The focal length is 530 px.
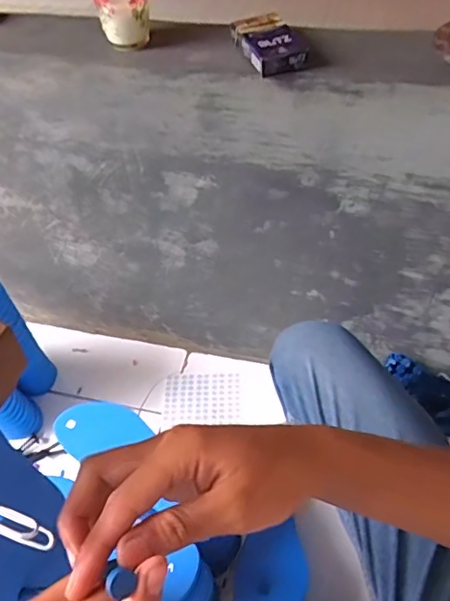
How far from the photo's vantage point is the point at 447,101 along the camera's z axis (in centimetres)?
52.8

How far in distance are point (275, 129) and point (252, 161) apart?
5.1cm

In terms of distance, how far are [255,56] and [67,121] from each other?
260 millimetres

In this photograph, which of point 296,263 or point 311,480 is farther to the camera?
point 296,263

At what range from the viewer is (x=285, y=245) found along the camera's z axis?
72.4cm

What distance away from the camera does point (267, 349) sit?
899 mm

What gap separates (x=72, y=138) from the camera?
69.5 cm

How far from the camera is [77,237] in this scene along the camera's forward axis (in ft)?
2.728

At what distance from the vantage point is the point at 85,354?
988 mm

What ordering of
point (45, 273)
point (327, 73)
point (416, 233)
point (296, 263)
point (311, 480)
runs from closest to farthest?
1. point (311, 480)
2. point (327, 73)
3. point (416, 233)
4. point (296, 263)
5. point (45, 273)

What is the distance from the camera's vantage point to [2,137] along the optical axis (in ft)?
2.369

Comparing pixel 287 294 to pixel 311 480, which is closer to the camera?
pixel 311 480

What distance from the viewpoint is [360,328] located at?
2.620 feet

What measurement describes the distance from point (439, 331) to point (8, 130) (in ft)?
2.140

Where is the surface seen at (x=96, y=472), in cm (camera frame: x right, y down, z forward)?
(-6.7, 9.0, 27.0)

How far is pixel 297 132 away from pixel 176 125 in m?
0.142

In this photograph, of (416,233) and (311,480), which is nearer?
(311,480)

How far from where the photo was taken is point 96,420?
69.9 cm

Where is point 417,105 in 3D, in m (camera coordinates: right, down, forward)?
(0.192, -0.193, 0.541)

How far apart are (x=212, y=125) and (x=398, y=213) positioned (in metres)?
0.241

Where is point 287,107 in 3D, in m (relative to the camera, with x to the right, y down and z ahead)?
(0.067, -0.206, 0.584)

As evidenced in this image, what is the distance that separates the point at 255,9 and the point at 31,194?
151.8cm

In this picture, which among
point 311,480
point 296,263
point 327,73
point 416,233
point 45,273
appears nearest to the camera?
point 311,480
